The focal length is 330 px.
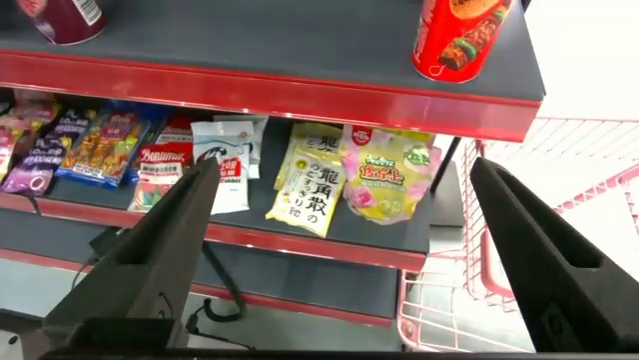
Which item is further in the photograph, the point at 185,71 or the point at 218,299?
the point at 218,299

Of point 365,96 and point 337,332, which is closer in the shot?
point 365,96

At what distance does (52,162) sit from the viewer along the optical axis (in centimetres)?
76.8

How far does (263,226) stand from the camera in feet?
2.24

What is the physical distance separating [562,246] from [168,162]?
750mm

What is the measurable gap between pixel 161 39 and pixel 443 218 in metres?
1.10

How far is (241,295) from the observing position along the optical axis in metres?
1.01

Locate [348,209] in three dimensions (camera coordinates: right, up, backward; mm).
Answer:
(66, -63, -695)

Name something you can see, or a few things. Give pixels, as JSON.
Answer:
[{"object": "pink wire cart", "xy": [599, 200]}]

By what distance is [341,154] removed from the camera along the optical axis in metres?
0.60

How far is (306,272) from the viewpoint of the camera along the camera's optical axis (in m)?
1.03

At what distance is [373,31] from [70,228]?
48.91 inches

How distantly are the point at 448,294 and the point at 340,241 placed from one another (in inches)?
21.22

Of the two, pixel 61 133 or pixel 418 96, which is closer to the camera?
pixel 418 96

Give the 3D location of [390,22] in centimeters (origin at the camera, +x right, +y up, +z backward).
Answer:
(7.9, 17.0, -35.2)

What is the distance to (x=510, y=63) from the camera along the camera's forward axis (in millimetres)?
303

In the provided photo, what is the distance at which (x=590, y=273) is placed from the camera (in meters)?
0.07

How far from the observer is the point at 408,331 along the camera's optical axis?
929 millimetres
